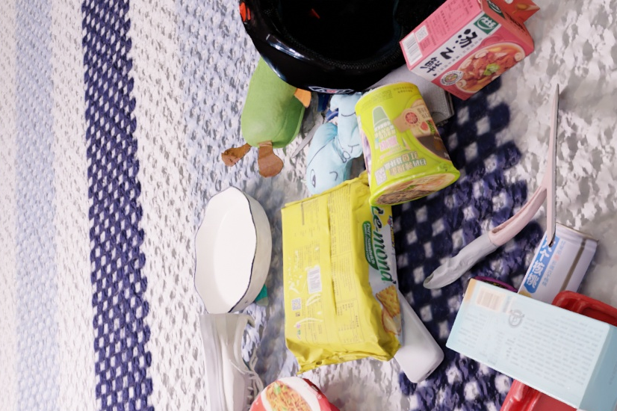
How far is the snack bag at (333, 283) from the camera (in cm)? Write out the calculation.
Edge pixels: (363, 173), (381, 360)
Physical size ≈ 24.1 cm
Size in pixels = √((381 − 363)² + (360 − 173)²) = 188 px
Focal length ≈ 690 px
Depth = focal length × physical size ÷ size in pixels = 690 × 24.1 ÷ 188 = 88.5 cm
